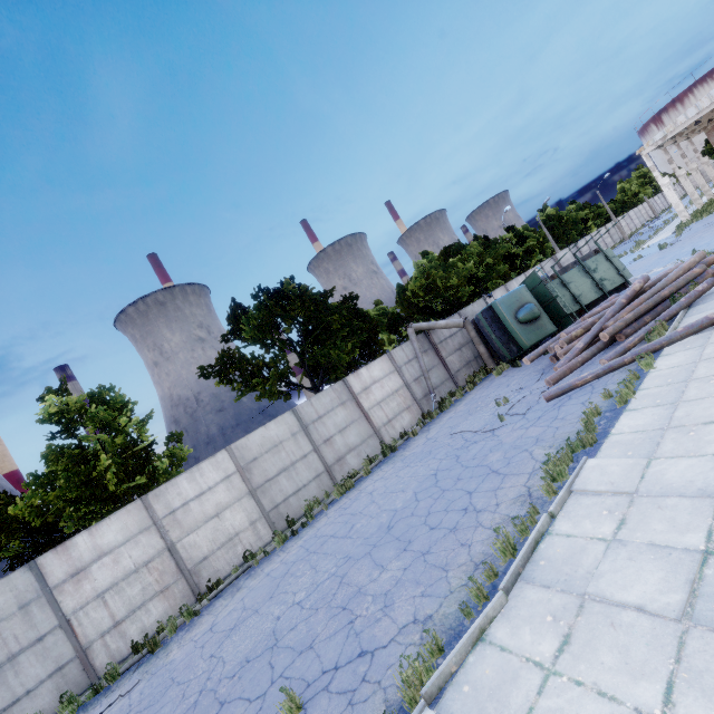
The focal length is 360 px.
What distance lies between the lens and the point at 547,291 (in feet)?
56.1

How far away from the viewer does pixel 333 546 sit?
9.66m

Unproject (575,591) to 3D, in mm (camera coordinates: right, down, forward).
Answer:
(2749, 2960, 4500)

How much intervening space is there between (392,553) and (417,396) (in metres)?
10.7

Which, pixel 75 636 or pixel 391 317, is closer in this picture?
pixel 75 636

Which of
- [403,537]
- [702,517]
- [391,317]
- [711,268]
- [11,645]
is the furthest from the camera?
[391,317]

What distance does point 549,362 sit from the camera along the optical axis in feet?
49.3

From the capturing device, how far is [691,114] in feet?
98.5

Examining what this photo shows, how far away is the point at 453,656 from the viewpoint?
4.41 m

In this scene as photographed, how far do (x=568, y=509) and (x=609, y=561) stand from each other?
1.42m

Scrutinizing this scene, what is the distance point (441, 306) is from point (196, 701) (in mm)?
22492

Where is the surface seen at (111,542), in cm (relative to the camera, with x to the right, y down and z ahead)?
(-739, 558, 1073)

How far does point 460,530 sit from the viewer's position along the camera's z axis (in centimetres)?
711

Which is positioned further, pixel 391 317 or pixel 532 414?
pixel 391 317

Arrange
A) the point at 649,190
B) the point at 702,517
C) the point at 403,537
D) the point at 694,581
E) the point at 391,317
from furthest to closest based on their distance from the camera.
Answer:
the point at 649,190
the point at 391,317
the point at 403,537
the point at 702,517
the point at 694,581

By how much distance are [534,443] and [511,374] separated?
8315 millimetres

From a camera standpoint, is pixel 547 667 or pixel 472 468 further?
pixel 472 468

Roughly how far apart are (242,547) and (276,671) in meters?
6.73

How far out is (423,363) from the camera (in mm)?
18219

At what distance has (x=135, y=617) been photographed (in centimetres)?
1048

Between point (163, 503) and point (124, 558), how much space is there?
171 cm

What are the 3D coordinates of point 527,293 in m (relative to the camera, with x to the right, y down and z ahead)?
(8.21, -3.04, 17.22)

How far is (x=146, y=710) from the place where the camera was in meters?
7.21
